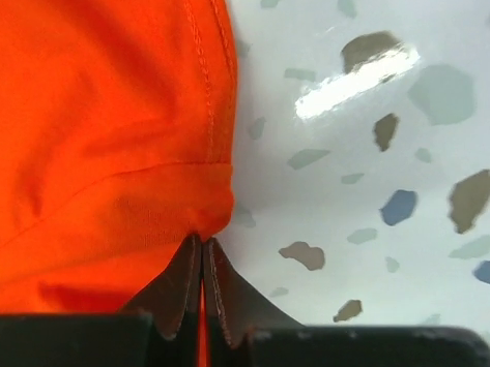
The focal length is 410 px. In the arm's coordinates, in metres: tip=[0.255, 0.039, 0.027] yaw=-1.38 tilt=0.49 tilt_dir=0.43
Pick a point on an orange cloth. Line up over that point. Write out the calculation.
Orange cloth: pixel (51, 83)
Going straight down, the gripper lands at: (206, 232)
Offset right in the picture ≈ -0.055 m
Offset up in the picture ≈ 0.057 m
Picture right, in the arm's axes = (cos(yaw), sin(yaw)) = (cos(-1.38), sin(-1.38)) = (0.190, -0.982)
Picture up, in the arm's axes = (-sin(yaw), cos(yaw)) = (0.982, 0.190)
Move = offset right × picture right + offset up × picture up = -0.055 × (0.190, -0.982) + 0.057 × (0.982, 0.190) = (0.046, 0.065) m
Goal = tip + move = (0.255, 0.039) + (0.046, 0.065) = (0.301, 0.104) m
Distance to move = √(0.046² + 0.065²) = 0.080 m
Lined up to begin with (within 0.02 m)? 0.080 ≥ 0.02, so no
